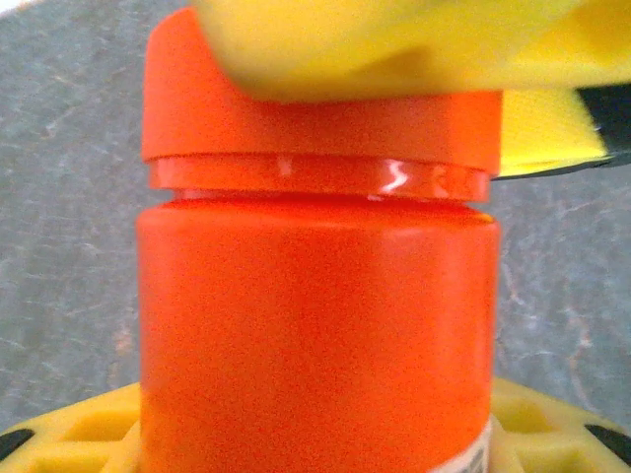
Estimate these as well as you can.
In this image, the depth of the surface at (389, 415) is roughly 1.9 inches.
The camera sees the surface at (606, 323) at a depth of 13.0 inches.
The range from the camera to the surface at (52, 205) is 11.9 inches.
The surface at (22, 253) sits 11.0 inches from the camera.
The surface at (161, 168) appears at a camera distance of 2.2 inches.
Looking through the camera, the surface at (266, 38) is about 1.6 inches away.
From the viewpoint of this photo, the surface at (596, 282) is 13.8 inches away.
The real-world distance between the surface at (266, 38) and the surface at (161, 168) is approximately 1.0 inches.
